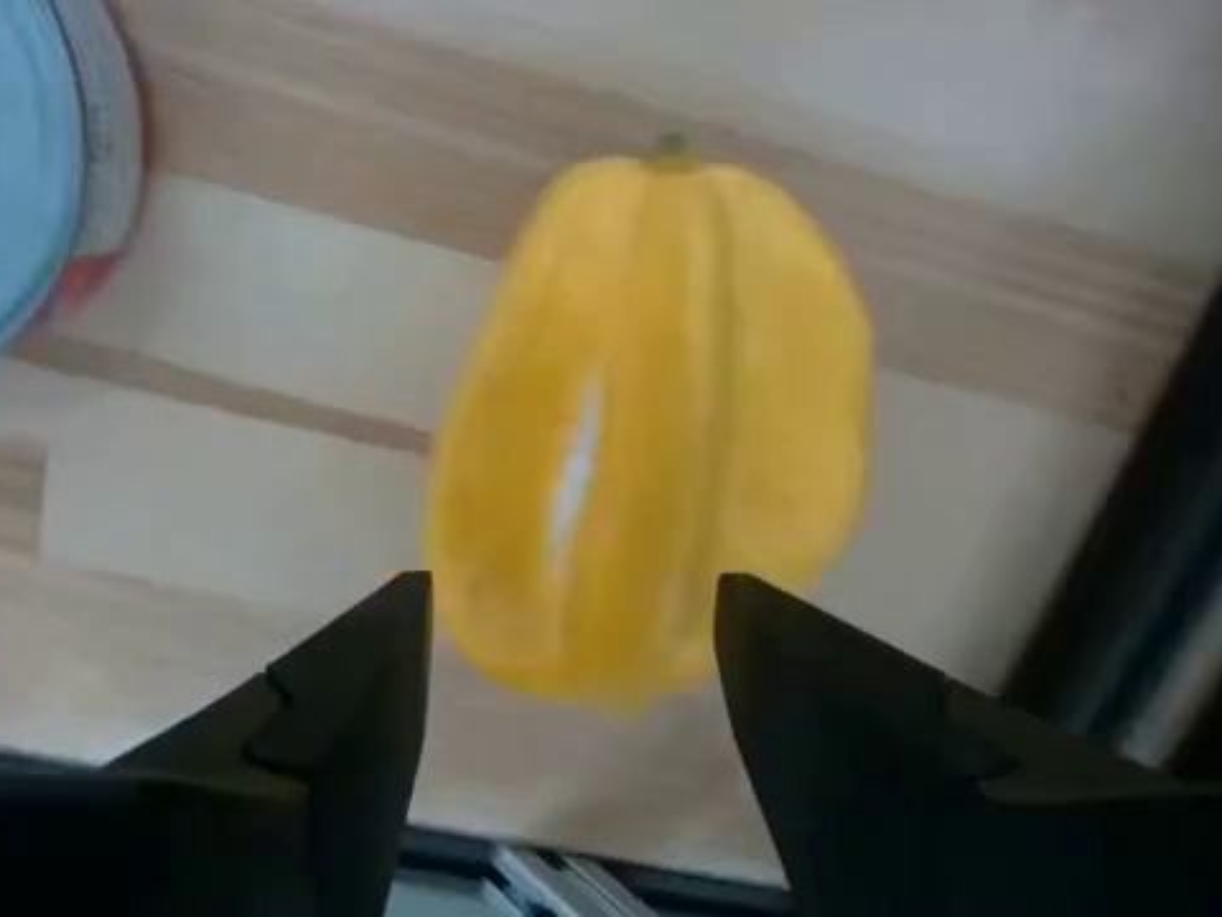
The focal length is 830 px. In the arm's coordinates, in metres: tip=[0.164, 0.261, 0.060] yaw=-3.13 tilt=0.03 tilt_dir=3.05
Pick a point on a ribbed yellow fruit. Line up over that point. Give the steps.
Ribbed yellow fruit: at (653, 444)
Going straight down, the gripper lands at: (563, 549)
Offset right in the image ~ 0.012 m
Offset up in the image ~ 0.016 m
Image right, in the arm's axes = (cos(yaw), sin(yaw)) = (cos(-3.13), sin(-3.13)) = (-1.000, -0.012)
Image up, in the arm's axes = (-sin(yaw), cos(yaw)) = (0.012, -1.000)
Move = offset right * image right + offset up * image up = 0.012 * (-1.000, -0.012) + 0.016 * (0.012, -1.000) = (-0.012, -0.016) m
Goal = tip + move = (0.164, 0.261) + (-0.012, -0.016) = (0.152, 0.245) m
Length of the move = sqrt((-0.012)**2 + (-0.016)**2) = 0.02000 m
Lined up before the move (within 0.02 m)? 0.02000 >= 0.02, so no
